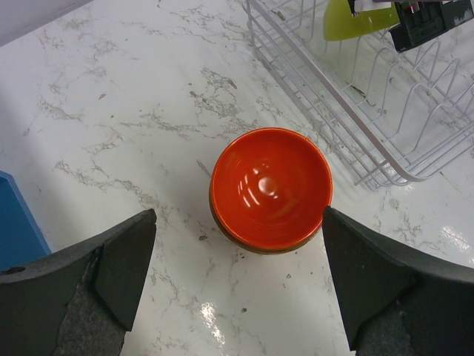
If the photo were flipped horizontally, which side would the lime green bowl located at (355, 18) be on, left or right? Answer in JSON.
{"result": "left"}
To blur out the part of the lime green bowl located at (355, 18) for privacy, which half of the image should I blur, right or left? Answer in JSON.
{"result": "right"}
